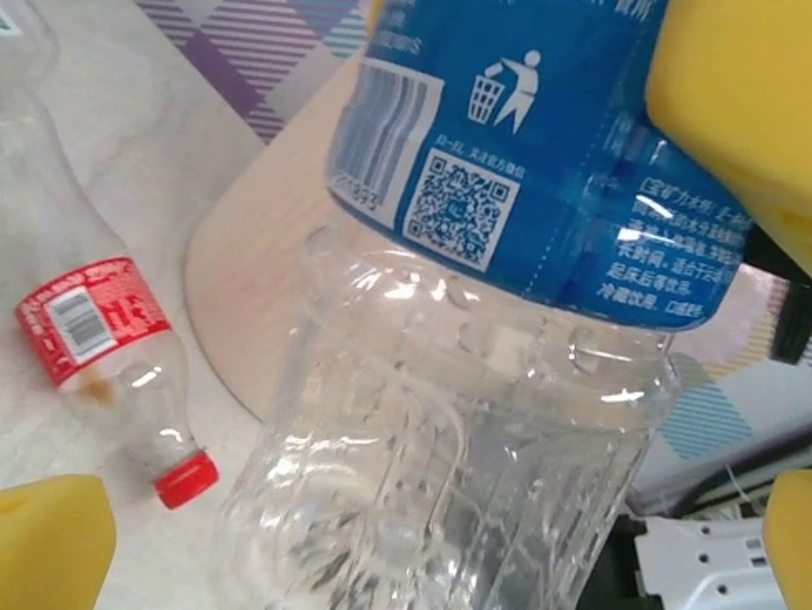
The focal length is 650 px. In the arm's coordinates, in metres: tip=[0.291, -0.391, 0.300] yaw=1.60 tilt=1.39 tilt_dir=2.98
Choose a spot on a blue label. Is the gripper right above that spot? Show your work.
Blue label: pixel (542, 110)
Going straight down, the gripper lands at: (437, 508)
Offset right in the image ≈ -0.024 m, after correcting for the viewing angle (in raw pixels, the point is right of the landing spot)
Offset up in the image ≈ 0.031 m
Image right, in the arm's axes = (cos(yaw), sin(yaw)) = (cos(1.60), sin(1.60)) = (-0.029, 1.000)
Image up, in the arm's axes = (-sin(yaw), cos(yaw)) = (-1.000, -0.029)
Move = offset right · image right + offset up · image up = -0.024 · (-0.029, 1.000) + 0.031 · (-1.000, -0.029) = (-0.030, -0.025) m
New position = tip + move = (0.291, -0.391) + (-0.030, -0.025) = (0.261, -0.416) m
Length of the move = √((-0.030)² + (-0.025)²) = 0.039 m
Lined up (within 0.02 m)? 0.039 ≥ 0.02, so no
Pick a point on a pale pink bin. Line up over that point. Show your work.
Pale pink bin: pixel (243, 293)
Going straight down, the gripper lands at: (437, 508)
Offset right in the image ≈ 0.056 m, after correcting for the viewing angle (in raw pixels, the point is left of the landing spot)
Offset up in the image ≈ 0.241 m
Image right, in the arm's axes = (cos(yaw), sin(yaw)) = (cos(1.60), sin(1.60)) = (-0.029, 1.000)
Image up, in the arm's axes = (-sin(yaw), cos(yaw)) = (-1.000, -0.029)
Move = offset right · image right + offset up · image up = 0.056 · (-0.029, 1.000) + 0.241 · (-1.000, -0.029) = (-0.243, 0.049) m
New position = tip + move = (0.291, -0.391) + (-0.243, 0.049) = (0.048, -0.342) m
Length of the move = √((-0.243)² + 0.049²) = 0.248 m
Already lined up (within 0.02 m)? 0.248 ≥ 0.02, so no
